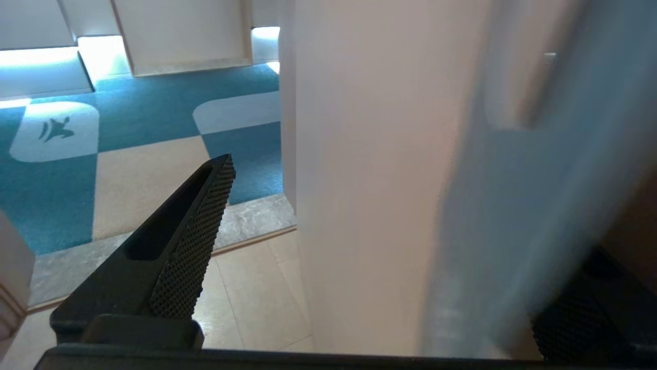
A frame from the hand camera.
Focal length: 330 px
Q1. Is the spot at pixel (29, 265) less than 0.5 m away from where the picture was taken?
A1. No.

Q2. The spot at pixel (69, 63) — depth in metres?
A2. Around 2.20 m.

Q3. If I drew a straight line from the spot at pixel (29, 265) to the spot at pixel (50, 121), how long would it be in metres?
A3. Around 1.27 m.

Q4. how far away is the spot at pixel (116, 127) from the camera in this shot
Measure in metres.
A4. Around 1.97 m.

Q5. How far away does the spot at pixel (31, 34) sit from the point where this was shot in metres?
A5. Around 2.08 m.

Q6. Which one is deeper in the image, the spot at pixel (44, 246) or the spot at pixel (50, 121)?
A6. The spot at pixel (50, 121).

Q7. Report the depth value at the spot at pixel (33, 57). Measure in metres.
A7. Around 2.11 m.

